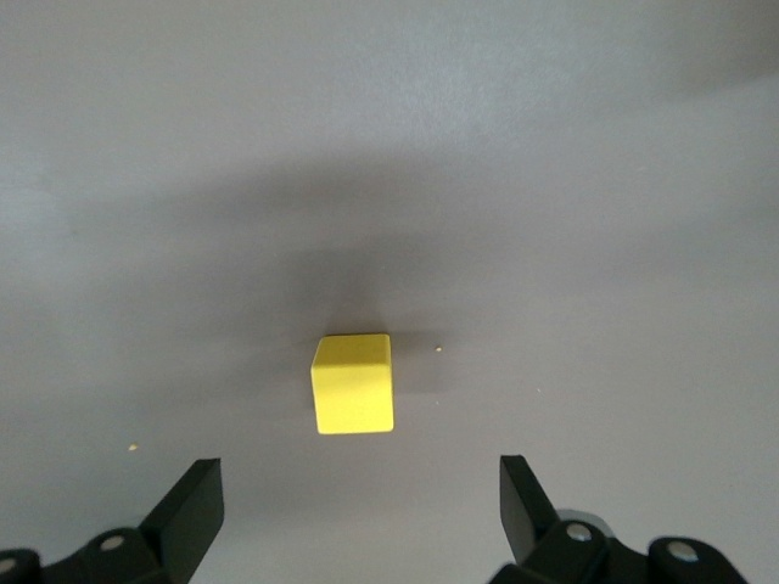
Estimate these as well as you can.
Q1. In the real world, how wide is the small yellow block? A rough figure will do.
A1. About 5 cm.

